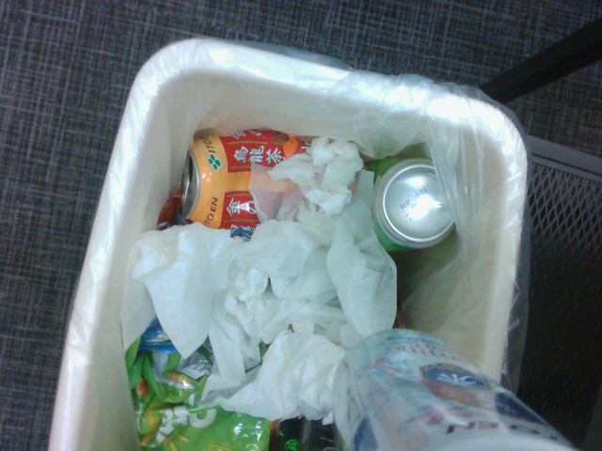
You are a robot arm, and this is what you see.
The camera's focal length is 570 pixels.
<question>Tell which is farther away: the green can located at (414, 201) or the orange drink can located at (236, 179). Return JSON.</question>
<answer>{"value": "orange drink can"}</answer>
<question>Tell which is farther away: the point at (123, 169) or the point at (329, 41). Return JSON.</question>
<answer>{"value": "point at (329, 41)"}</answer>
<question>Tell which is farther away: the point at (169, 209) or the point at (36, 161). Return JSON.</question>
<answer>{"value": "point at (36, 161)"}</answer>
